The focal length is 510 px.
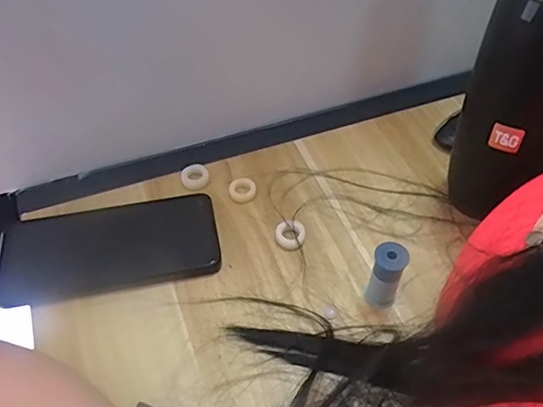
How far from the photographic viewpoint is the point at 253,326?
346mm

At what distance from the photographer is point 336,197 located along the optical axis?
421mm

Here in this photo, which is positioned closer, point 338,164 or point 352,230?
point 352,230

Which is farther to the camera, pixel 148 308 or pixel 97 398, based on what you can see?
pixel 148 308

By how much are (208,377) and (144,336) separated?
0.05 m

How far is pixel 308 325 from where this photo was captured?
0.34 m

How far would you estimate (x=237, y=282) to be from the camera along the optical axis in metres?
0.37

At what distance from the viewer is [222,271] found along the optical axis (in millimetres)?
376

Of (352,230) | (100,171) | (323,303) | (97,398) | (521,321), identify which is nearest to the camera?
(521,321)

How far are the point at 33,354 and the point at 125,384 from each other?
0.06 meters

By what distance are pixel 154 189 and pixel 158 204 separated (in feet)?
0.08

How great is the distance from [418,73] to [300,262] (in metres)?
0.24

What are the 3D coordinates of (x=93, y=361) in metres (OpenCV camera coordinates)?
(-0.116, 0.103, 0.328)

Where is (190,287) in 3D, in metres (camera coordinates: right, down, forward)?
(-0.059, 0.062, 0.368)

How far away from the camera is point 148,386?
31.8 cm

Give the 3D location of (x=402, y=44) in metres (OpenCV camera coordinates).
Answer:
(0.122, -0.147, 0.476)

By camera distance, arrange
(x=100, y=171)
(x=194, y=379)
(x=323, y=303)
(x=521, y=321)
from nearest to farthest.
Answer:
(x=521, y=321) → (x=194, y=379) → (x=323, y=303) → (x=100, y=171)

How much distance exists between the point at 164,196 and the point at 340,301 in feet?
0.55

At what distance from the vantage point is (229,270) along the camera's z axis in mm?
377

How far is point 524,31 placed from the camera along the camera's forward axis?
0.30 m

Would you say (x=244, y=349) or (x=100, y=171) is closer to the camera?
(x=244, y=349)

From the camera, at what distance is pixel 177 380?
0.32 meters

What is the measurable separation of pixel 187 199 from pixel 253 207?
54 millimetres
